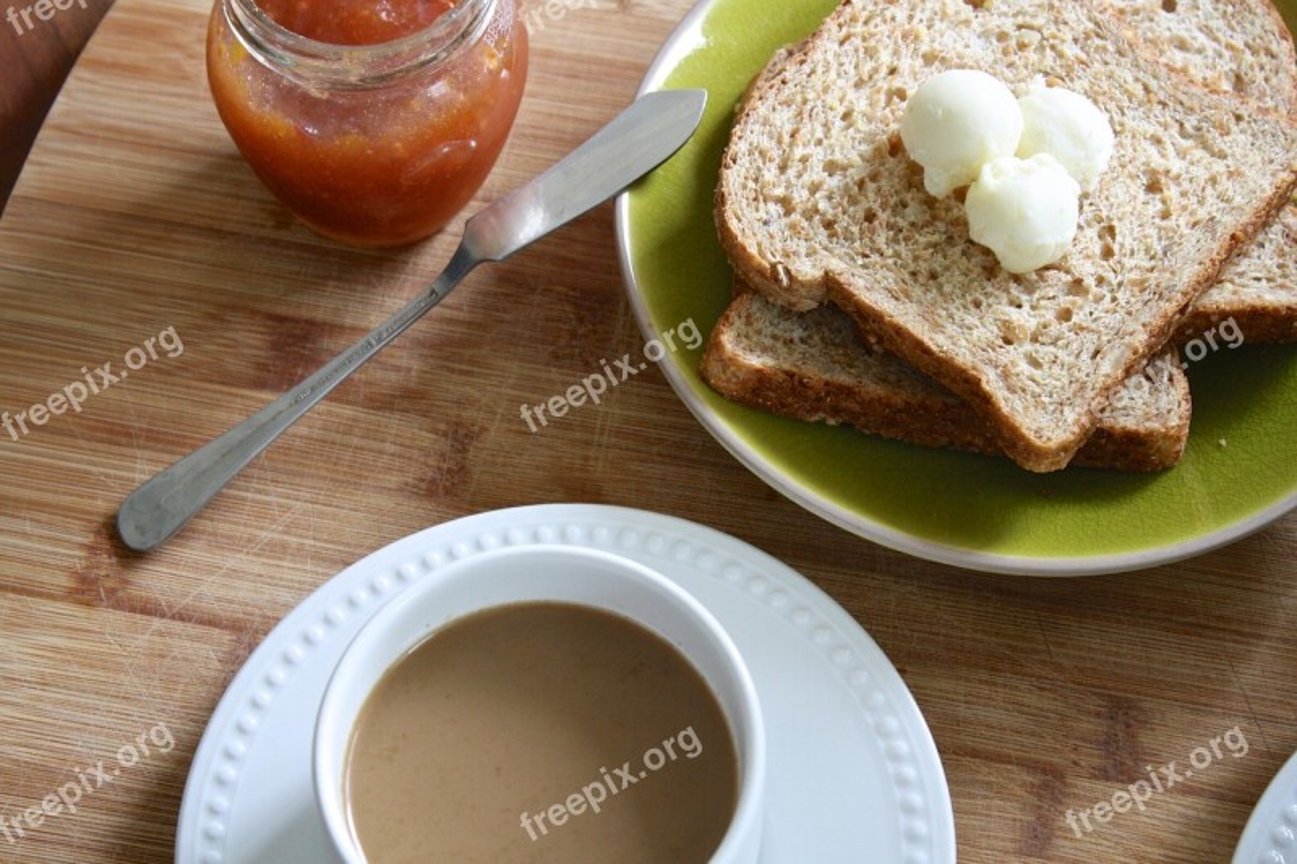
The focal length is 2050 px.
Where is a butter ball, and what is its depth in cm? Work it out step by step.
Pixel: (960, 127)
Edges: (923, 167), (1002, 81)
Size in the image = sqrt((1002 - 923)^2 + (167 - 81)^2) = 117 px
Real size ≈ 2.7 cm
Distance from the camera = focal length * real size / size in the image = 2050 * 2.7 / 117 = 47.3 cm
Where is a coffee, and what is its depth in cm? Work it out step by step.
Pixel: (542, 746)
Edges: (351, 749), (733, 743)
Size in the image = sqrt((733 - 351)^2 + (749 - 743)^2) = 382 px
Real size ≈ 7.4 cm
Distance from the camera = focal length * real size / size in the image = 2050 * 7.4 / 382 = 39.7 cm
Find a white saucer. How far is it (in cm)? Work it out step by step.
Pixel: (753, 595)
Edges: (227, 692), (915, 705)
Size in the image = sqrt((915 - 227)^2 + (705 - 692)^2) = 688 px
Real size ≈ 14.3 cm
Distance from the camera = focal length * real size / size in the image = 2050 * 14.3 / 688 = 42.6 cm
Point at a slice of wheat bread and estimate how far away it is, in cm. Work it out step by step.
Pixel: (911, 399)
Edges: (702, 355), (1184, 438)
Size in the image = sqrt((1184 - 702)^2 + (438 - 355)^2) = 489 px
Real size ≈ 11.2 cm
Distance from the camera = focal length * real size / size in the image = 2050 * 11.2 / 489 = 47.0 cm
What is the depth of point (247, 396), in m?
0.494
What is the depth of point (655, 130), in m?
0.503
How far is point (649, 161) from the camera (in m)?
0.499
